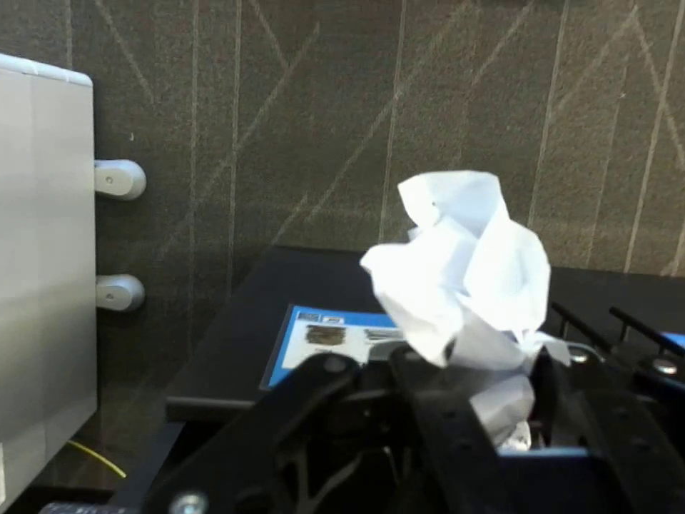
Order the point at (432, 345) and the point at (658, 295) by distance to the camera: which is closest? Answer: the point at (432, 345)
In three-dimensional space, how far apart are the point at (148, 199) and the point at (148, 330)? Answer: 27.9 cm
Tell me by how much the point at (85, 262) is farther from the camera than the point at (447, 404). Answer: 92.2 cm
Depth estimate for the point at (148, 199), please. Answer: 106.9 cm
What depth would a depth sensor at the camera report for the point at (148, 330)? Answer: 113.3 cm
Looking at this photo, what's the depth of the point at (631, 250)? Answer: 106.2 cm
